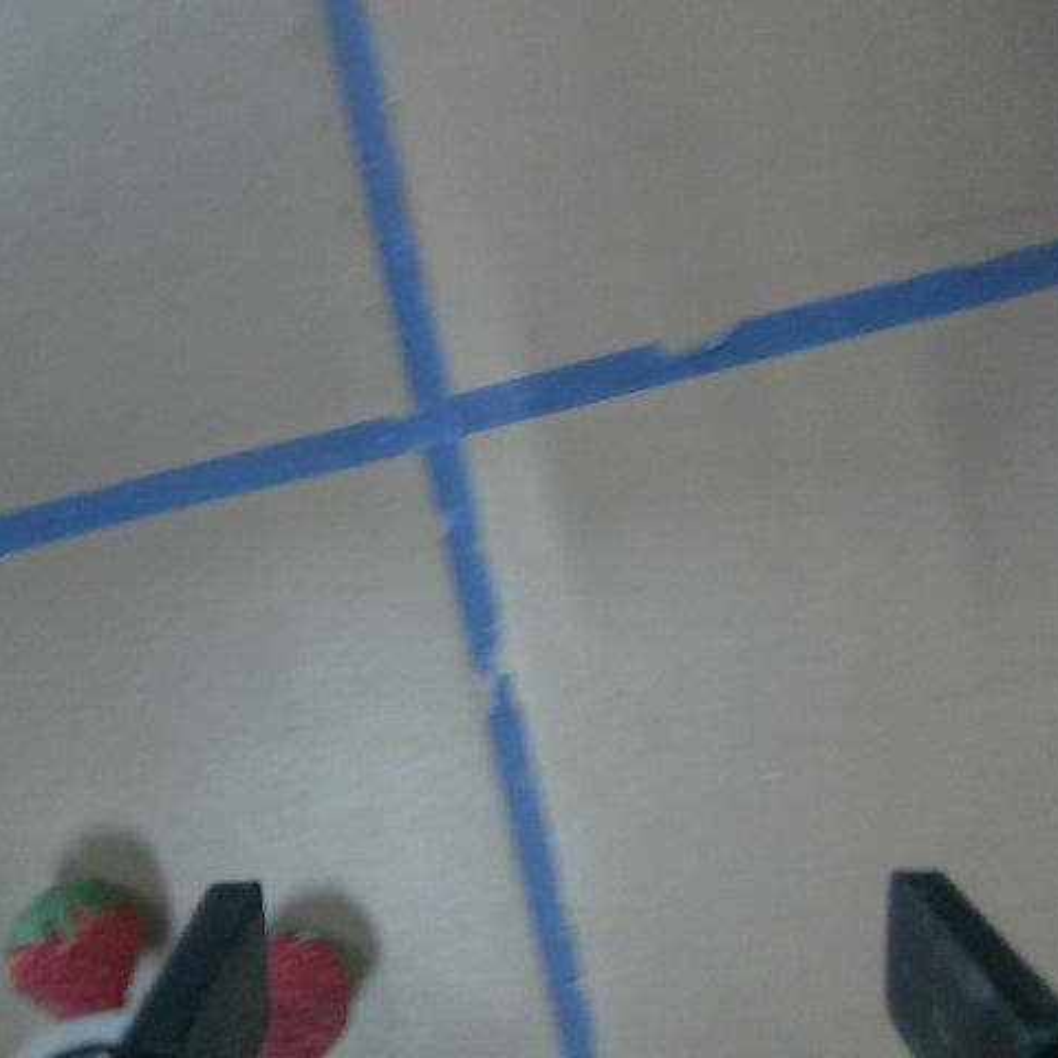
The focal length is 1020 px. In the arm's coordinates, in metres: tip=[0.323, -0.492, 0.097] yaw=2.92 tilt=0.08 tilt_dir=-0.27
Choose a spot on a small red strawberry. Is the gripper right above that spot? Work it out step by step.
Small red strawberry: pixel (76, 942)
Going straight down, the gripper lands at: (577, 726)
Gap right in the image: about -0.124 m
Gap up in the image: about -0.050 m
Image right, in the arm's axes = (cos(yaw), sin(yaw)) = (cos(2.92), sin(2.92)) = (-0.976, 0.220)
Image up, in the arm's axes = (-sin(yaw), cos(yaw)) = (-0.220, -0.976)
Move = gap right * image right + gap up * image up = -0.124 * (-0.976, 0.220) + (-0.050) * (-0.220, -0.976) = (0.132, 0.022) m
New position = tip + move = (0.323, -0.492) + (0.132, 0.022) = (0.455, -0.470) m
Distance to move = sqrt(0.132^2 + 0.022^2) = 0.134 m
Lined up (within 0.02 m)? 0.134 >= 0.02, so no
